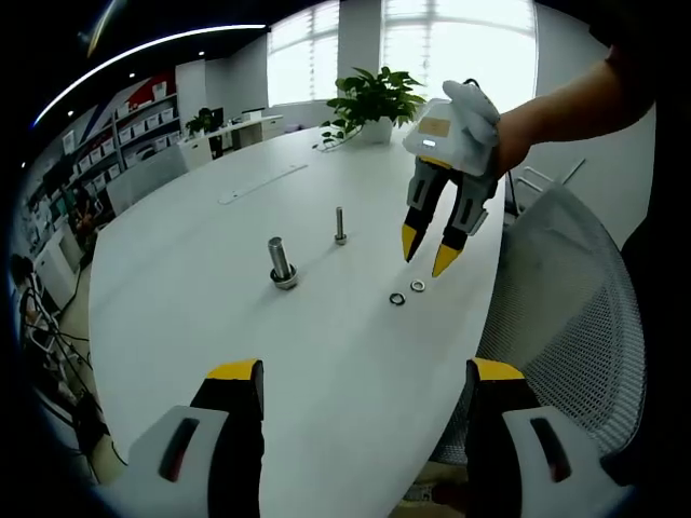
Measured from the camera, the large bolt at x=282, y=262 is 0.261 meters away.
Of pixel x=329, y=206 and the washers at x=398, y=299, the one farther from the camera is pixel x=329, y=206.
From the lens, pixel x=311, y=393 is about 0.184 meters away.
In this image, the depth of pixel x=245, y=296 is roughly 0.270 meters.
Between pixel x=217, y=97 and pixel x=461, y=125, the one closer to the camera is pixel x=461, y=125.
Comparing how far pixel x=354, y=336 and pixel x=190, y=253 are from the camera, the nearer is pixel x=354, y=336.
Measured in 3D, the distance from the large bolt at x=282, y=262 to the washers at x=398, y=299 is 0.146 meters.
The actual distance between pixel x=329, y=206 and pixel x=461, y=125 is close to 0.340 meters.
